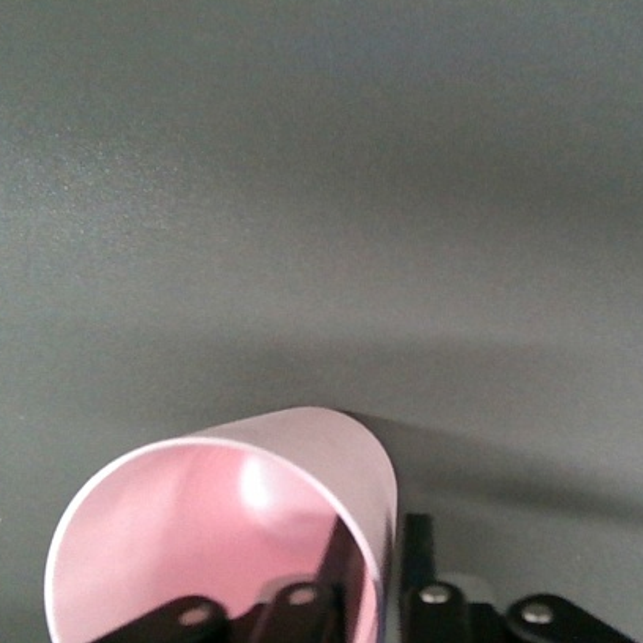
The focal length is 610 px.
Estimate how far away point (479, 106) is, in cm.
19.6
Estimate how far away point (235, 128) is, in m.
0.206
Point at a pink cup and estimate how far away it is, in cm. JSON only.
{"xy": [221, 514], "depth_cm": 19.3}
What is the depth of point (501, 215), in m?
0.198
